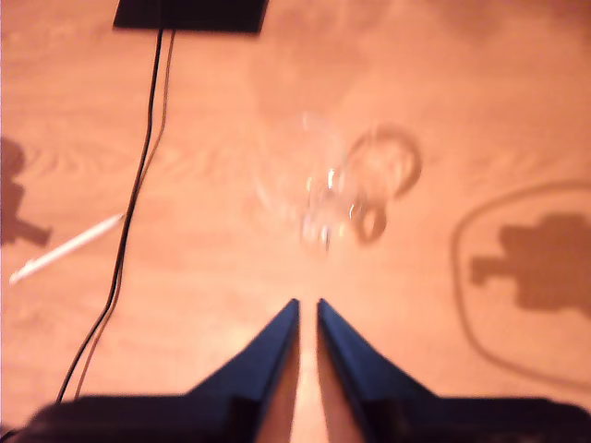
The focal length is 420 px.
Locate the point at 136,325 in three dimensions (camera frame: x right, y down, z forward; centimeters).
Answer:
(-16.2, 10.2, 41.5)

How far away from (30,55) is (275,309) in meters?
0.452

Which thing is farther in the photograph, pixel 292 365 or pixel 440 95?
pixel 440 95

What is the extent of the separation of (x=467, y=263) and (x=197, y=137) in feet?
0.943

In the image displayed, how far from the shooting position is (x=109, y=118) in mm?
473

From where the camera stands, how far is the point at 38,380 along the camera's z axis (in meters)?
0.434

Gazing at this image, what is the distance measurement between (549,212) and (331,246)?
6.92 inches

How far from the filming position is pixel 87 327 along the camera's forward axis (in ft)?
1.411

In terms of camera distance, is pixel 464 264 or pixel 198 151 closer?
pixel 464 264

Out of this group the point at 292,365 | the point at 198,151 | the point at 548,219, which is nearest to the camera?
the point at 292,365

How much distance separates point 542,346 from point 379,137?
212mm

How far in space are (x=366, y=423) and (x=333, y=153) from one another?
0.335 meters

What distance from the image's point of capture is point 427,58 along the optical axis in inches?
15.08

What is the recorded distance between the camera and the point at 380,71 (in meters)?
0.393

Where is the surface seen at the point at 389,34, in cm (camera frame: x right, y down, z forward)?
(8.3, -17.7, 39.8)

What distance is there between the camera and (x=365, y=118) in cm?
38.9

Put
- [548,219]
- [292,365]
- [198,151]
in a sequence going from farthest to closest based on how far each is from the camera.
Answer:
[198,151] → [548,219] → [292,365]

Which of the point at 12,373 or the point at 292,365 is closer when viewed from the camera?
the point at 292,365

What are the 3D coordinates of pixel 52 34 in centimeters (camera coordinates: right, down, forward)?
(-31.0, -23.4, 52.4)

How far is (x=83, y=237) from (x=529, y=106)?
449mm

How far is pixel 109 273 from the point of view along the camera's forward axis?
17.12 inches

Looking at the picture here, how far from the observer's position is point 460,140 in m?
0.361

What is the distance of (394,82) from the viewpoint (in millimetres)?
387
